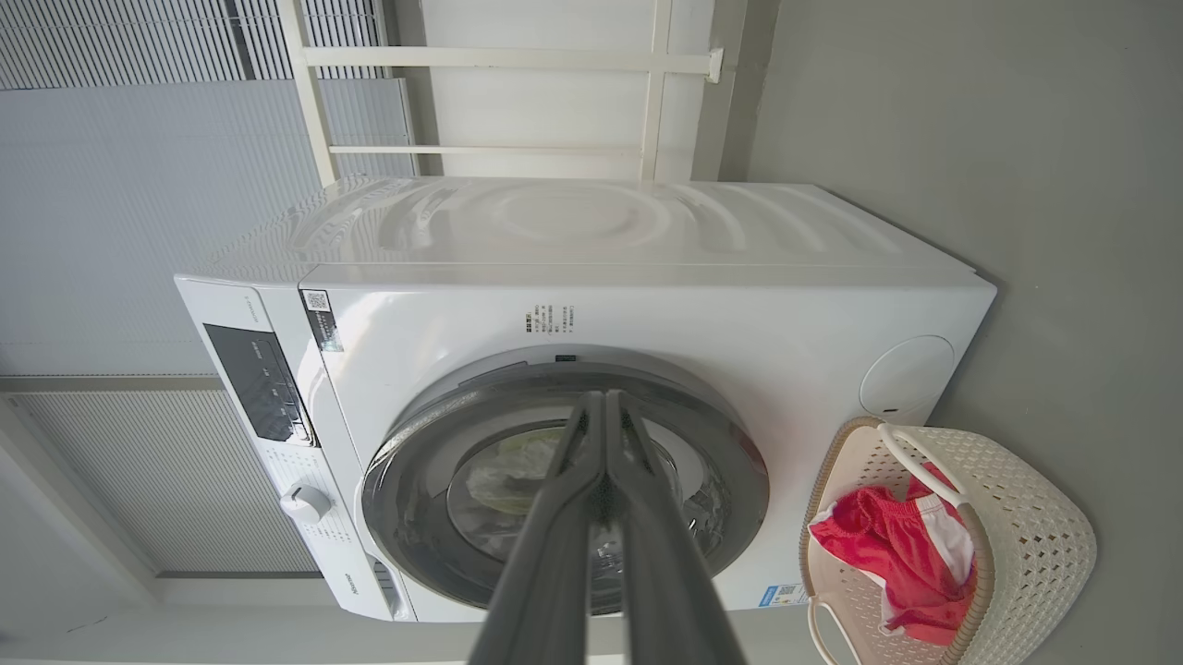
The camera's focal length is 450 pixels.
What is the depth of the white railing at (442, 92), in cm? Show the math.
Physical span ≈ 86.5 cm
Endpoints: (298, 92), (663, 92)
Span in the image = 663 - 298 = 365 px
Depth = focal length * physical span / span in the image = 450 * 86.5 / 365 = 106.6 cm
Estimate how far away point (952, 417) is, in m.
0.528
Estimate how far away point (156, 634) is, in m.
1.787
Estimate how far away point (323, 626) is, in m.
1.837
